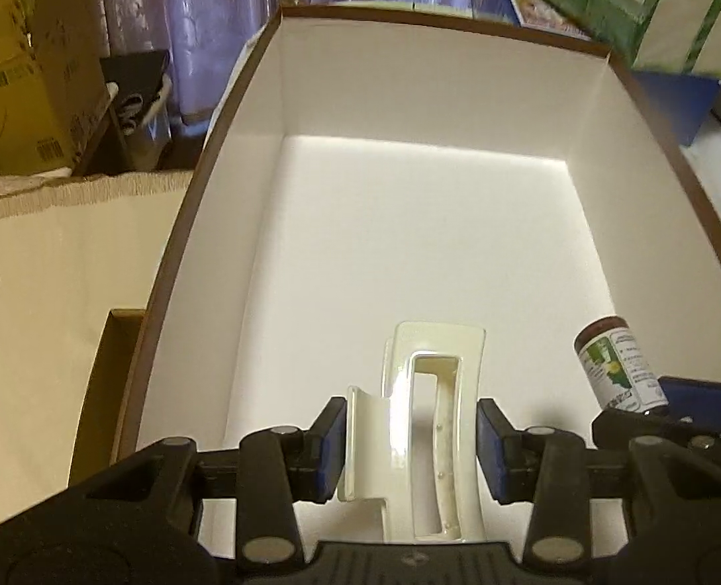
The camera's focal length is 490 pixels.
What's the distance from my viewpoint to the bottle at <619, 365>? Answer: 15.9 cm
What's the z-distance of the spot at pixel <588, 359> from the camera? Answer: 17.0 cm
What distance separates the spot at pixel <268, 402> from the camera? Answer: 26.0 cm
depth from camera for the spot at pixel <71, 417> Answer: 51.1 cm
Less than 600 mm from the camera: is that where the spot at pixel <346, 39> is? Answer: Yep
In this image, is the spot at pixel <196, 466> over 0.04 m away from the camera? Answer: Yep
